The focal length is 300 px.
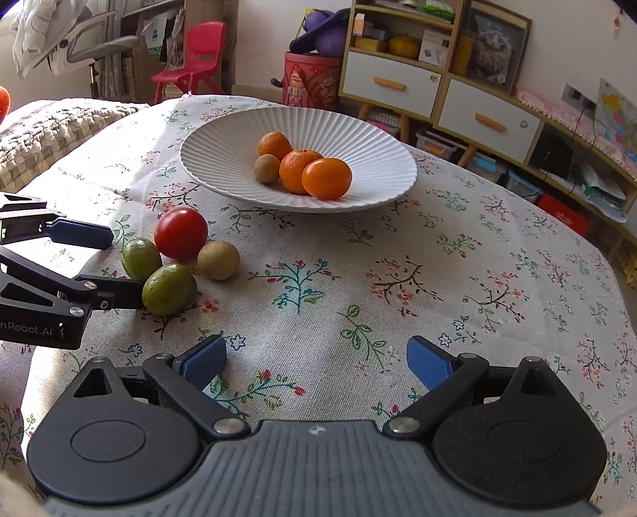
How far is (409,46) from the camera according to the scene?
0.88 m

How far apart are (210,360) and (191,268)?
96 mm

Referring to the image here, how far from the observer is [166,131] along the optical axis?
1.099 feet

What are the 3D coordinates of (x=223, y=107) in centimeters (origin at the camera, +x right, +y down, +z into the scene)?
(-14.2, -25.0, 38.9)

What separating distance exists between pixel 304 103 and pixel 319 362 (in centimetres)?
122.8

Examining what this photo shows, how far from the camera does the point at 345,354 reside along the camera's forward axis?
15.8cm

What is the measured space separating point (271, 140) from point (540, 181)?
45.56 inches

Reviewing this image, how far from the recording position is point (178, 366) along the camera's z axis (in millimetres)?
85

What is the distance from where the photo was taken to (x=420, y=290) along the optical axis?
19.8 centimetres

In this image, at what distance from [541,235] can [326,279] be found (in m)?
0.30

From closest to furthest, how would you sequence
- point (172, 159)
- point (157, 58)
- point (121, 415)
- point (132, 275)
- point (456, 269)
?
point (121, 415) < point (132, 275) < point (456, 269) < point (172, 159) < point (157, 58)

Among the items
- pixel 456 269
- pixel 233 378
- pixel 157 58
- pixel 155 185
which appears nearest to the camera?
pixel 233 378

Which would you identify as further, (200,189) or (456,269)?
(200,189)

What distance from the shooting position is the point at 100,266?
0.18 m

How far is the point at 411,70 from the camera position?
851 millimetres

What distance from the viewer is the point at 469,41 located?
76.0 cm

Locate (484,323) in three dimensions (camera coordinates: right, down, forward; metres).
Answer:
(0.120, 0.038, 0.185)

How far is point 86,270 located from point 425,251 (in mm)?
267

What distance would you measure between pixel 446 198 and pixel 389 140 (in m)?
0.09

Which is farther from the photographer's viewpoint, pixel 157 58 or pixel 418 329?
pixel 157 58

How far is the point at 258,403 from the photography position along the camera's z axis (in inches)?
5.19

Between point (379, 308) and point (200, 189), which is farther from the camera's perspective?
point (200, 189)

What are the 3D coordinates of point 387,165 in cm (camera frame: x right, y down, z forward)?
(6.7, -9.8, 26.0)
